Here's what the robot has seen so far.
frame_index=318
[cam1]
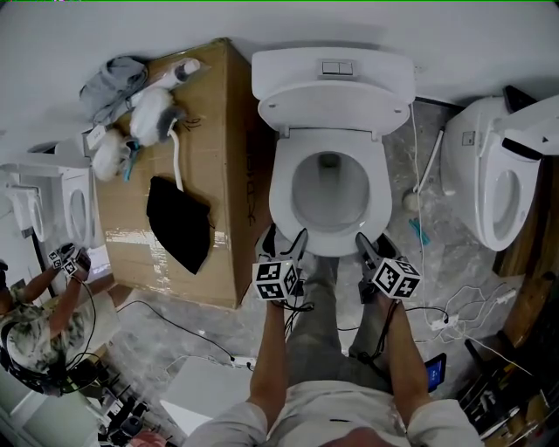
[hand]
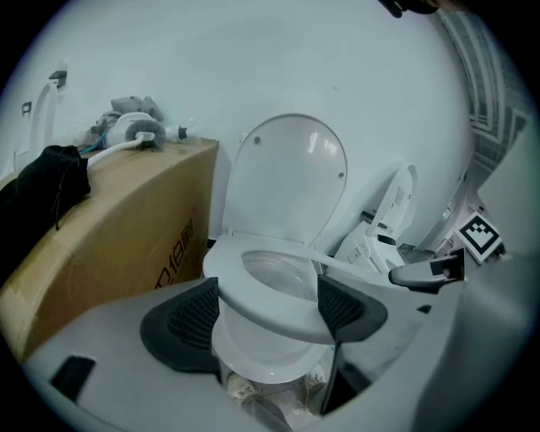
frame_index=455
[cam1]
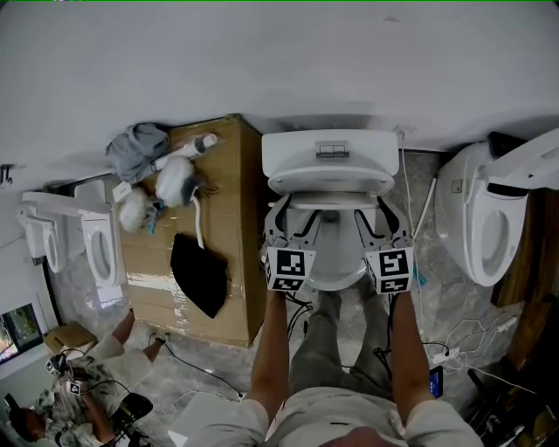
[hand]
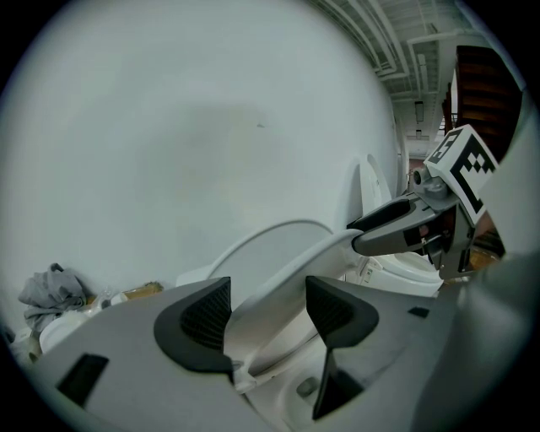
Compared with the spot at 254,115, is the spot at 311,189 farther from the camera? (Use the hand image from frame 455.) yes
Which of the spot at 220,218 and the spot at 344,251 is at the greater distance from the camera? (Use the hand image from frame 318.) spot at 344,251
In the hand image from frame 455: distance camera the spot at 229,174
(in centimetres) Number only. 32.9
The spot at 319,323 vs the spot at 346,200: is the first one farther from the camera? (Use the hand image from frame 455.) no
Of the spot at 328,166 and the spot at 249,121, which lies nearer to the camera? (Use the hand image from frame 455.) spot at 249,121
